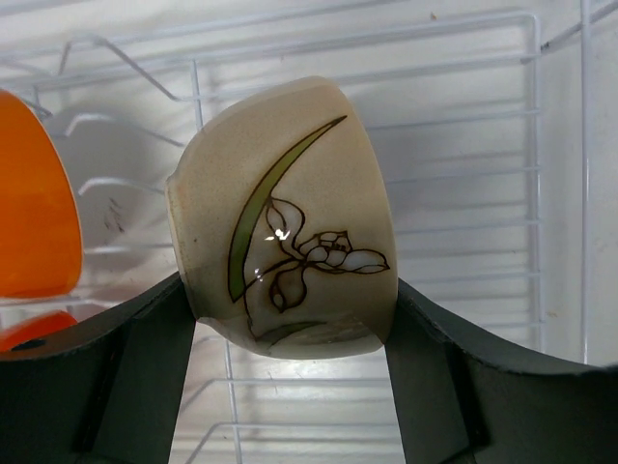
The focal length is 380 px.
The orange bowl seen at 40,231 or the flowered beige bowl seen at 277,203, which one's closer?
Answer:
flowered beige bowl
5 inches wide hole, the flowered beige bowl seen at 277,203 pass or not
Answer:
yes
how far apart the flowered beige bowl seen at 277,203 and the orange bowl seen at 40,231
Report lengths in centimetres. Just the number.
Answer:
13.8
